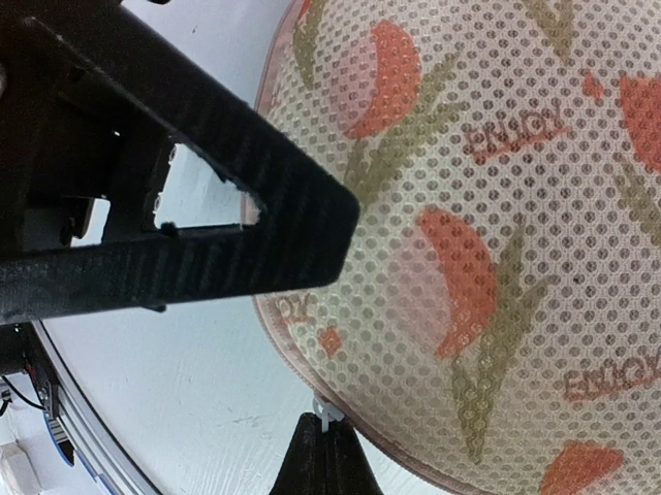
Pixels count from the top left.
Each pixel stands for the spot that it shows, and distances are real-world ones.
[INFO] dist the spot at pixel [516, 264] to the spot at pixel [354, 289]: 3.6 cm.
[INFO] the spot at pixel [395, 212] depth from viewpoint: 7.7 cm.
[INFO] viewer distance to the spot at pixel [91, 96]: 8.1 cm.
[INFO] lens-to-spot at pixel [457, 322] distance: 7.0 cm.
[INFO] distance between the spot at pixel [334, 259] and the spot at pixel [464, 142]: 4.0 cm.
[INFO] the spot at pixel [516, 264] depth from viewpoint: 6.5 cm.
